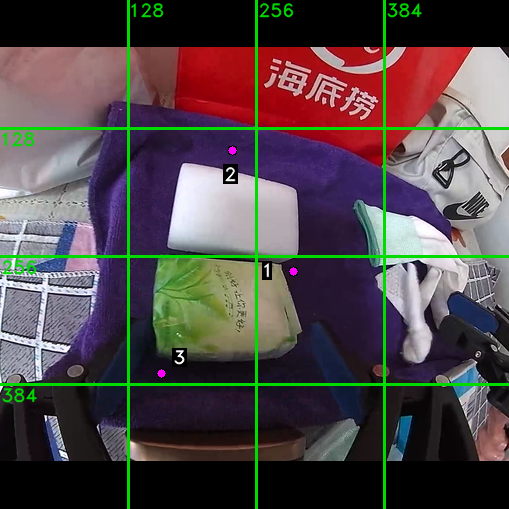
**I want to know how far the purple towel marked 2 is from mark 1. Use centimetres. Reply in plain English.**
The distance separating the purple towel marked 2 and mark 1 is roughly 10.6 centimeters.

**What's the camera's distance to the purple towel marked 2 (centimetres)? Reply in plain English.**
The distance between the lens and the purple towel marked 2 is 17.9 centimeters.

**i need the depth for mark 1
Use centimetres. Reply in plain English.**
From where the picture was taken, mark 1 is about 17.6 centimeters away.

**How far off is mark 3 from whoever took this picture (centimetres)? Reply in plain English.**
From the lens, mark 3 is about 10.1 centimeters away.

